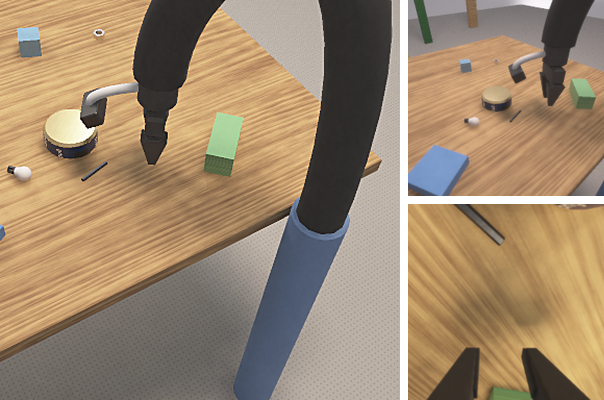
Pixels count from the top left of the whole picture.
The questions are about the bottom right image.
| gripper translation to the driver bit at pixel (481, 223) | left: 1.3 centimeters / up: 8.2 centimeters / forward: 2.6 centimeters |
